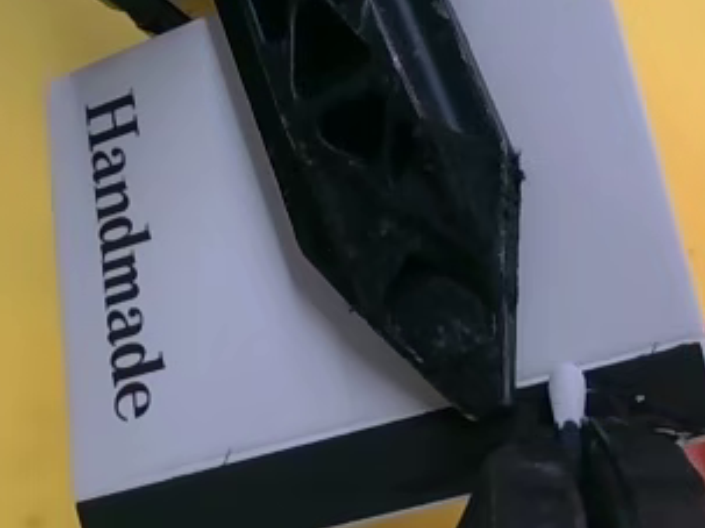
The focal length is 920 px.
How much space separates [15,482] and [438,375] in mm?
116

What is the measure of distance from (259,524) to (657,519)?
2.19 inches

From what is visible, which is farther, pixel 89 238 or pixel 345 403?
pixel 89 238

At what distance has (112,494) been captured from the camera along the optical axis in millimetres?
120

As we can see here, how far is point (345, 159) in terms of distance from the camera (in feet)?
0.361

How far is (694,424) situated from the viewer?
94 millimetres

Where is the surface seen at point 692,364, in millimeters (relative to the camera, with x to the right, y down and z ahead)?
(38, 11, 97)

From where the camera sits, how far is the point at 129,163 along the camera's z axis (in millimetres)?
136

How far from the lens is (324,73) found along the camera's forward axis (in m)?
0.115

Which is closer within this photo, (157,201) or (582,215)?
(582,215)

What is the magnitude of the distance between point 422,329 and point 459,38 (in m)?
0.036

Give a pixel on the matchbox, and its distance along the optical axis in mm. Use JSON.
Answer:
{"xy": [222, 301], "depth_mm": 122}

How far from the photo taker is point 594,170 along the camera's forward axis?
0.108m

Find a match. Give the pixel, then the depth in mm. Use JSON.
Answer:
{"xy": [566, 387], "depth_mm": 100}

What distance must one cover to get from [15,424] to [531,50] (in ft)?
0.439

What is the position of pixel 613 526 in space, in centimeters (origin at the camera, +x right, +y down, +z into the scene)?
(2.2, 2.3, 7.5)

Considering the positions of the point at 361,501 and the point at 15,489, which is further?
the point at 15,489

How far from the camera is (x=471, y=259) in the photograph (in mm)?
104

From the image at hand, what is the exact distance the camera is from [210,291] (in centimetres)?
12.4
